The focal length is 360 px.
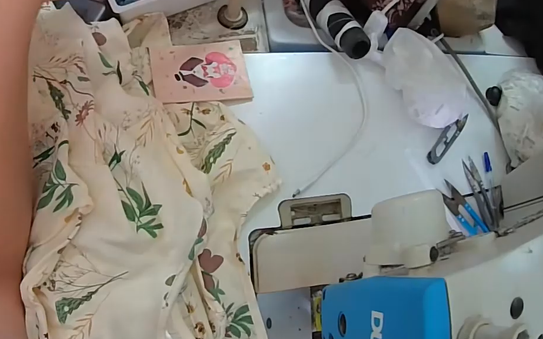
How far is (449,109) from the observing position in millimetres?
399

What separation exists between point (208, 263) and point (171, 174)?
9.4 cm

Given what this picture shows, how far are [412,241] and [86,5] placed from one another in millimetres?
385

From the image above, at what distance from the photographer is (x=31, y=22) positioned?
0.183m

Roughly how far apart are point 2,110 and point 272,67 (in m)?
0.293

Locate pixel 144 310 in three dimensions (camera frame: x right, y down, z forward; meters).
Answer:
(-0.094, 0.116, 0.262)

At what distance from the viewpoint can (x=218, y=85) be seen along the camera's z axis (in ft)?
1.245

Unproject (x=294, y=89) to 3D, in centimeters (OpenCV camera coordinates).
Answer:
(2.7, -8.9, 40.4)

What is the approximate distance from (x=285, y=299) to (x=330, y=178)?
0.435ft

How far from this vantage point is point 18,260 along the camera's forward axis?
0.236 meters

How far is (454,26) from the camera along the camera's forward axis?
0.486m

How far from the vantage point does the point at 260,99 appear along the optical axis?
1.292 feet

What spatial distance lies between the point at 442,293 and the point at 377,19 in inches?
13.54

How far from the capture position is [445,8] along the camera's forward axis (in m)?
0.457

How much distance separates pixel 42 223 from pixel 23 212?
0.067ft

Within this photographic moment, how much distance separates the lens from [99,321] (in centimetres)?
23.4

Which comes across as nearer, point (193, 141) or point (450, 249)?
point (450, 249)

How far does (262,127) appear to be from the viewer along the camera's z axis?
38.6cm

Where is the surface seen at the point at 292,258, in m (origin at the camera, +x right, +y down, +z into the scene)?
(0.023, 0.089, 0.357)
